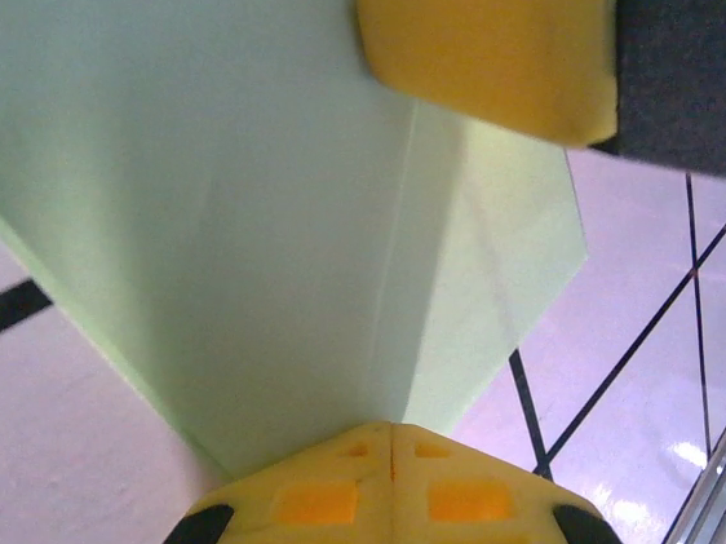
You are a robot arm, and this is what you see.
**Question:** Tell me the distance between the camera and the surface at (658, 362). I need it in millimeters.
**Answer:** 170 mm

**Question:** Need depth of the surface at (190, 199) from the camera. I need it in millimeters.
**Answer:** 68 mm

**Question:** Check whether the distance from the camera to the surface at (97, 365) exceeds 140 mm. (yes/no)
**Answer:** no

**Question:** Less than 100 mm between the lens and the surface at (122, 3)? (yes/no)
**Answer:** yes

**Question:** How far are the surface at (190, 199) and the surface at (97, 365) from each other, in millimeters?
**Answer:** 24 mm

